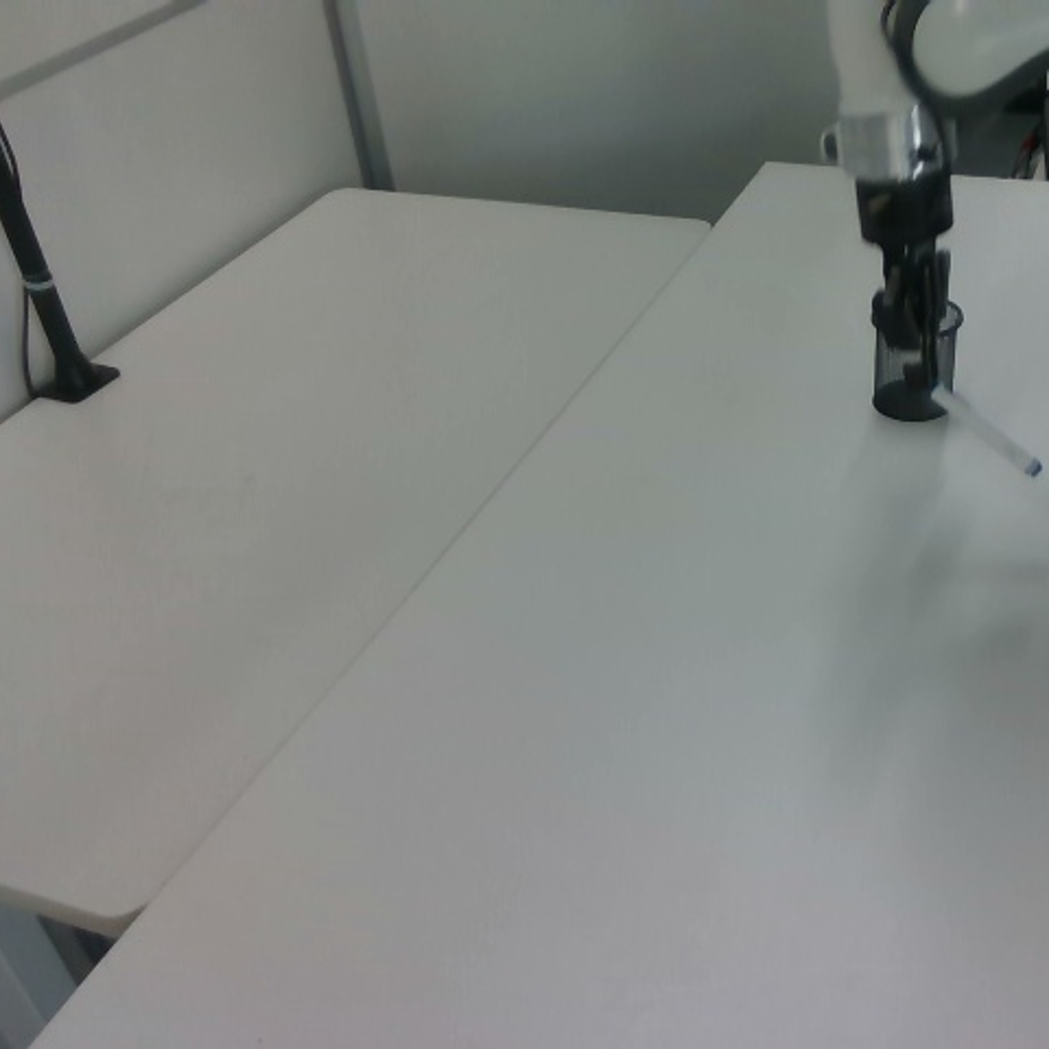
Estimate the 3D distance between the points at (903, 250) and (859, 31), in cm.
16.7
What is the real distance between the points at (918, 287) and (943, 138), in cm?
11.9
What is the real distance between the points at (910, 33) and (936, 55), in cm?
2.5
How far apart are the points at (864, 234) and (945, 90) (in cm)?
18.9
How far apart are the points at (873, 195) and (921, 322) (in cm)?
11.2
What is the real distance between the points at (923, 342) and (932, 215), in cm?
10.6
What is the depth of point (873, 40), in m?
0.973
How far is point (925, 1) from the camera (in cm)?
87.3
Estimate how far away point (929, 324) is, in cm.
111.3
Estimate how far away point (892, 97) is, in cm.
99.0
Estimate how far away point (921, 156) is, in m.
1.007
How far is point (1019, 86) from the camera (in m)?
0.879
